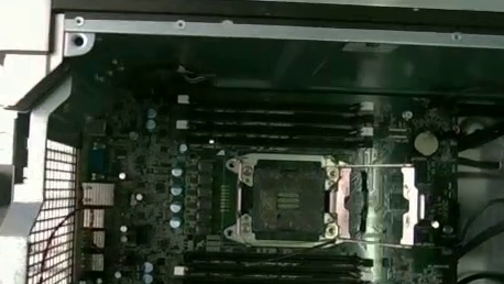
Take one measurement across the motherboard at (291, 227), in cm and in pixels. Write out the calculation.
True size ≈ 30.3 cm
Endpoints: (82, 217), (457, 235)
Size in pixels = √((457 - 82)² + (235 - 217)²) = 375 px
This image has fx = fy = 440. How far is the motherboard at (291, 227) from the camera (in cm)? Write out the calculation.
Depth = focal length × true size / size in pixels = 440 × 30.3 / 375 = 35.6 cm
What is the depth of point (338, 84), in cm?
34.4
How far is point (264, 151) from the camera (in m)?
0.361
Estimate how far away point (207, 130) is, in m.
0.359
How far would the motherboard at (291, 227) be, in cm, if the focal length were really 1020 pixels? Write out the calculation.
Depth = focal length × true size / size in pixels = 1020 × 30.3 / 375 = 82.4 cm
